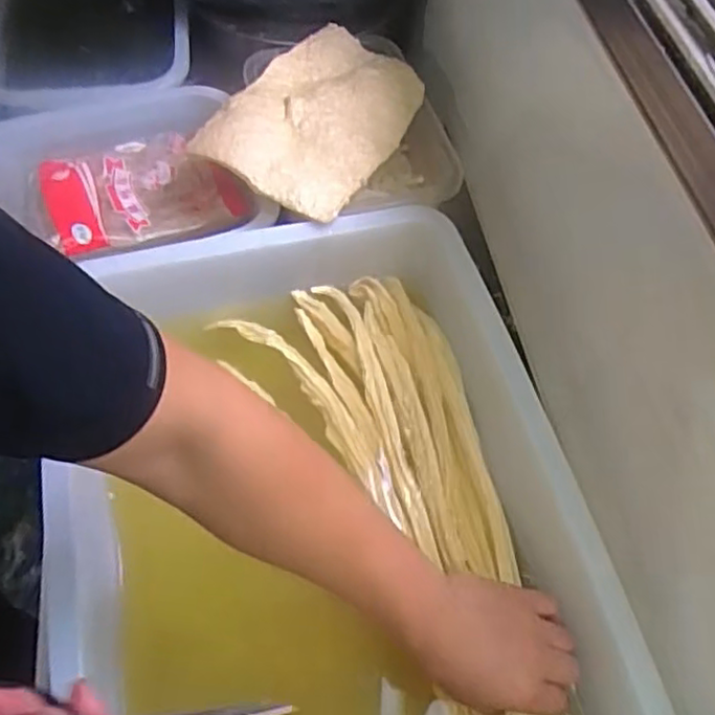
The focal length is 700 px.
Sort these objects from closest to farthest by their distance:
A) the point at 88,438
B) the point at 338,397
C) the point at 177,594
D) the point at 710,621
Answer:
the point at 88,438, the point at 710,621, the point at 177,594, the point at 338,397

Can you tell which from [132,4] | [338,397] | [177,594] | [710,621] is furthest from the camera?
[132,4]

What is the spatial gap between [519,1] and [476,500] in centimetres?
45.4

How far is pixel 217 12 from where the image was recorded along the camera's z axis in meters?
0.76

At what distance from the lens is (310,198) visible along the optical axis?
64.1 cm

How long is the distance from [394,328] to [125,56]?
457 mm

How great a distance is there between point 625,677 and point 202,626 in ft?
1.06

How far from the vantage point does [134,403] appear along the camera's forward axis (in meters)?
0.33

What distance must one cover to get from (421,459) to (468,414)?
0.07 m

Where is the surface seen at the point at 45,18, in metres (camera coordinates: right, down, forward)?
(-0.366, -0.398, 0.794)

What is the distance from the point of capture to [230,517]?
0.41 m

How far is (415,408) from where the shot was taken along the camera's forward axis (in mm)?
670

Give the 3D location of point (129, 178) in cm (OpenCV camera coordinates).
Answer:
(-23.7, -18.7, 71.7)

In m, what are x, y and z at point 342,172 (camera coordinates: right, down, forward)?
(-0.014, -0.180, 0.668)

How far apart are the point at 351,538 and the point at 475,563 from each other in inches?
8.62

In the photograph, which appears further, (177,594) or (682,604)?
(177,594)

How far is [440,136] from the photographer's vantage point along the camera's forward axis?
74.2 cm

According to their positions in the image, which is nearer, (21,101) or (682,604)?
(682,604)

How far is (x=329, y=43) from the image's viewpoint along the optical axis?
71.2 cm

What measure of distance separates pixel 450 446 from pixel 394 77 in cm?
37.5

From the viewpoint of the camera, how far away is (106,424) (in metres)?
0.33

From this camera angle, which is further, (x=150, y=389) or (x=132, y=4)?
(x=132, y=4)

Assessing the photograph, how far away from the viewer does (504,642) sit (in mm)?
511
